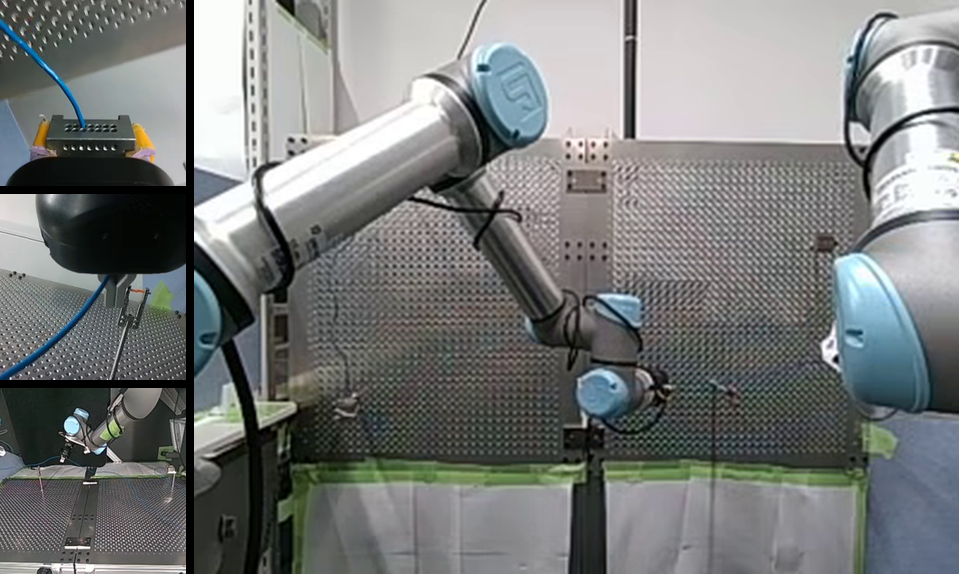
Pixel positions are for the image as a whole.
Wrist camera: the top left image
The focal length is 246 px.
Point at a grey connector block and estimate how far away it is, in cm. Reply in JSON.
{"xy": [89, 143], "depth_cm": 11.1}
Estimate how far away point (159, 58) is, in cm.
54.2
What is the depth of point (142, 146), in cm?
11.6
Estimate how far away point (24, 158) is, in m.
0.60
